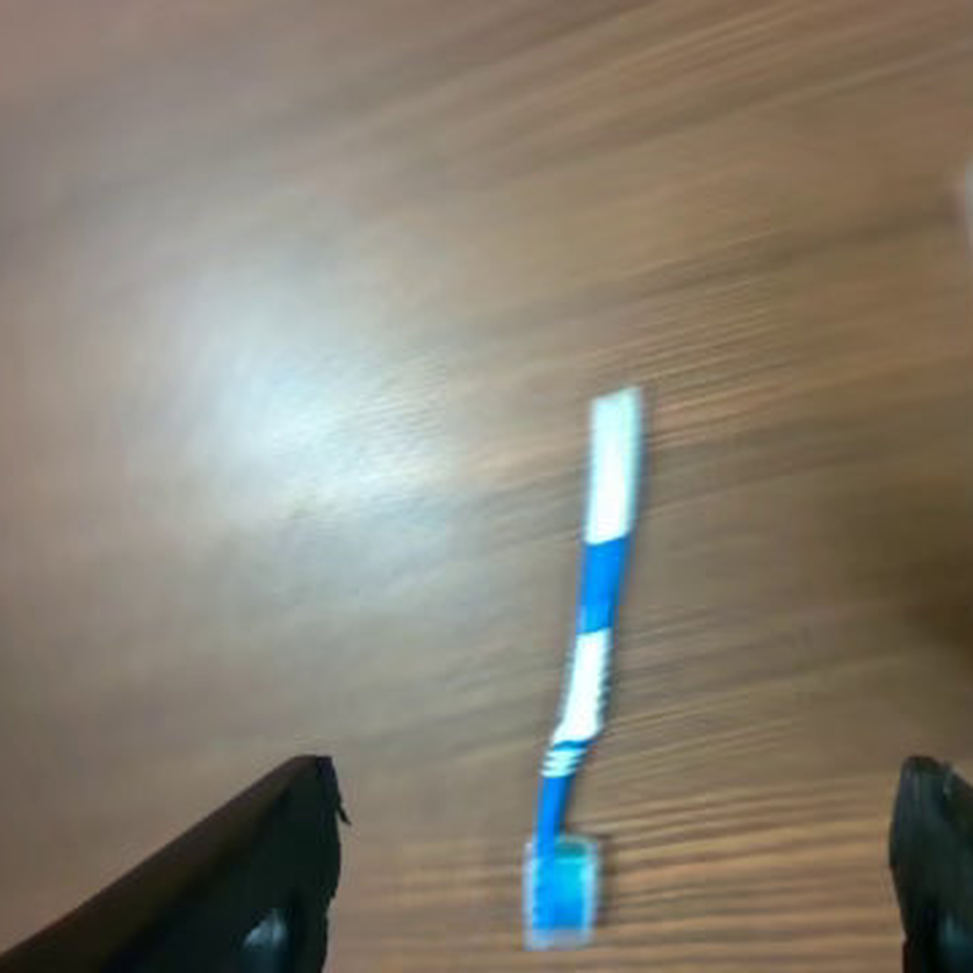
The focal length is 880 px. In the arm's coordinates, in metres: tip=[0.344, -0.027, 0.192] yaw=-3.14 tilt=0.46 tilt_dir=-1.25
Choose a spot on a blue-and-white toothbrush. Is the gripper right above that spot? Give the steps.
Blue-and-white toothbrush: at (560, 860)
Spot straight below the gripper: (710, 576)
Error right in the picture ~ -0.050 m
Error up in the picture ~ -0.100 m
Picture right, in the arm's axes = (cos(yaw), sin(yaw)) = (cos(-3.14), sin(-3.14)) = (-1.000, -0.002)
Picture up, in the arm's axes = (-sin(yaw), cos(yaw)) = (0.002, -1.000)
Move = error right * picture right + error up * picture up = -0.050 * (-1.000, -0.002) + (-0.100) * (0.002, -1.000) = (0.050, 0.100) m
New position = tip + move = (0.344, -0.027) + (0.050, 0.100) = (0.394, 0.073) m
Distance to move = sqrt(0.050**2 + 0.100**2) = 0.112 m
Lined up (within 0.02 m)? 0.112 >= 0.02, so no
